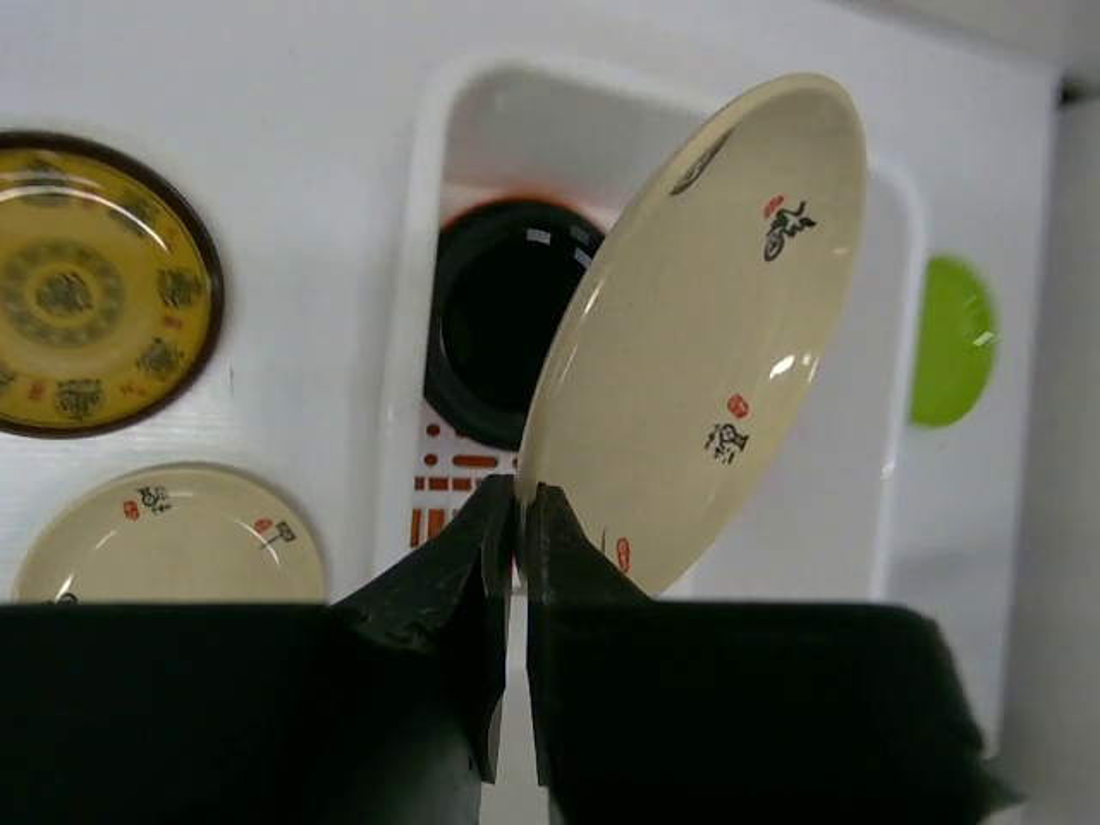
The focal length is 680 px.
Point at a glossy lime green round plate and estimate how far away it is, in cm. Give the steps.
Location: (956, 351)
Edges: (948, 424), (967, 264)
Apparent size = √((967 - 948)² + (424 - 264)²) = 161 px
Actual size ≈ 14.9 cm
Distance from the camera = focal length · actual size / apparent size = 680 · 14.9 / 161 = 62.9 cm
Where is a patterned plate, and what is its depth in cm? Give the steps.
Location: (109, 258)
Edges: (111, 150), (111, 428)
Apparent size = 428 - 150 = 278 px
Actual size ≈ 14.2 cm
Distance from the camera = focal length · actual size / apparent size = 680 · 14.2 / 278 = 34.7 cm
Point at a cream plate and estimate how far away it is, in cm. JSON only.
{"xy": [181, 531], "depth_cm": 37.3}
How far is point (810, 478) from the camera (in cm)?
40.2
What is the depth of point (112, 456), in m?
0.358
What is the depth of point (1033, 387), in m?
0.716
